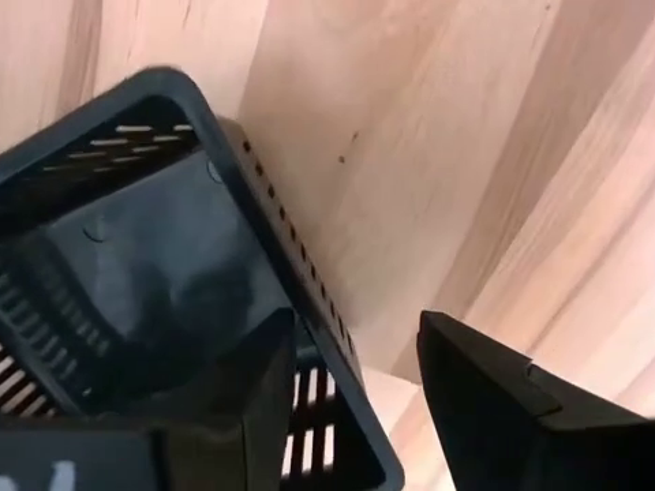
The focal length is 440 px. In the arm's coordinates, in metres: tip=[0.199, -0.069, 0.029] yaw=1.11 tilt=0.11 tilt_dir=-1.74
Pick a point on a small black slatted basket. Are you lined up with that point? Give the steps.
Small black slatted basket: pixel (6, 304)
Going straight down, the gripper lands at: (364, 257)
Gap right in the image ≈ -0.135 m
Gap up in the image ≈ -0.026 m
Image right, in the arm's axes = (cos(yaw), sin(yaw)) = (cos(1.11), sin(1.11)) = (0.445, 0.896)
Image up, in the arm's axes = (-sin(yaw), cos(yaw)) = (-0.896, 0.445)
Move = gap right × image right + gap up × image up = -0.135 × (0.445, 0.896) + (-0.026) × (-0.896, 0.445) = (-0.037, -0.133) m
Goal = tip + move = (0.199, -0.069) + (-0.037, -0.133) = (0.162, -0.202) m
Length of the move = √((-0.037)² + (-0.133)²) = 0.138 m
Lined up (within 0.02 m)? 0.138 ≥ 0.02, so no
